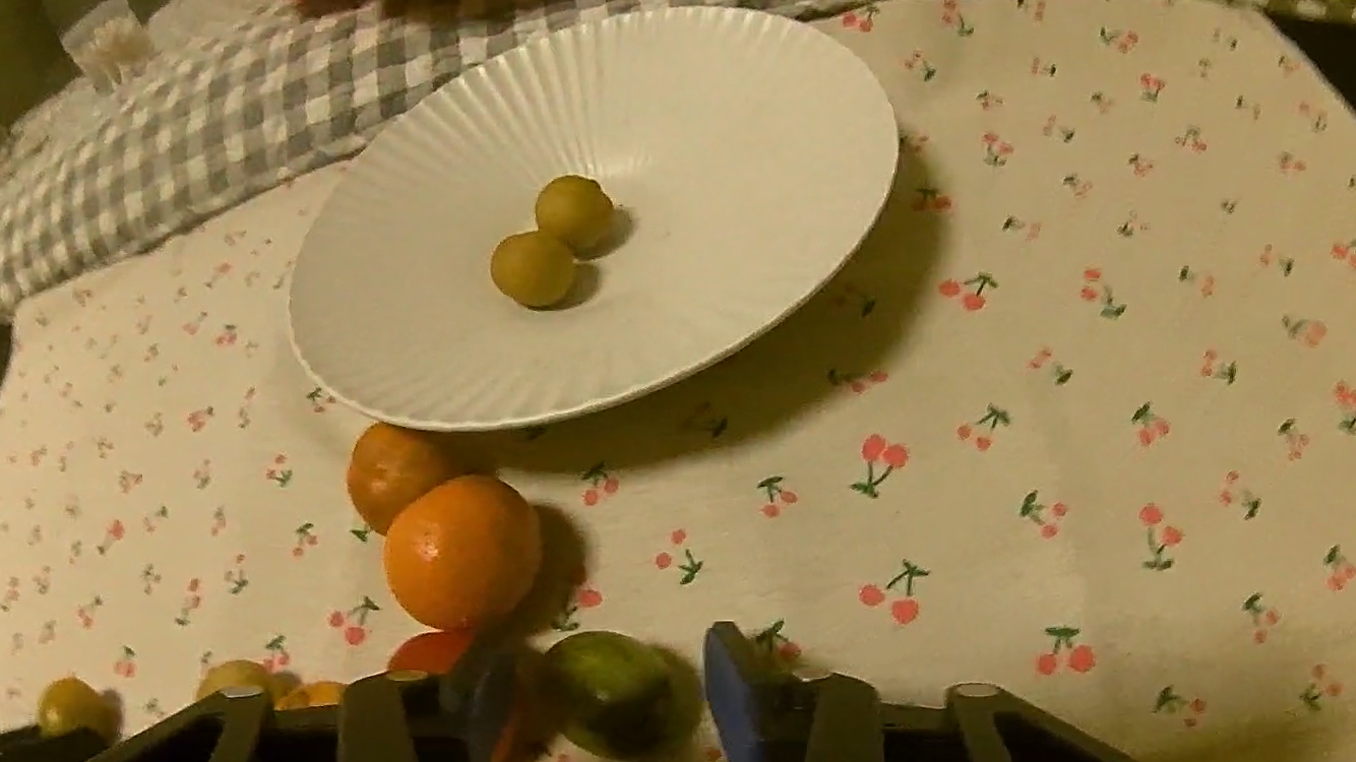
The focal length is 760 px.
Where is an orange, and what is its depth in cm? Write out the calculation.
Position in the image: (464, 549)
Edges: (398, 602), (533, 507)
Apparent size = √((533 − 398)² + (602 − 507)²) = 165 px
True size ≈ 4.2 cm
Distance from the camera = focal length × true size ÷ apparent size = 760 × 4.2 ÷ 165 = 19.3 cm
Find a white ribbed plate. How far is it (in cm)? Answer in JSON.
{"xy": [741, 136], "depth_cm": 25.3}
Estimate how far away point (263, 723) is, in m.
0.082
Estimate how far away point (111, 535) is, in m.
0.280
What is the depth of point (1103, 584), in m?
0.152
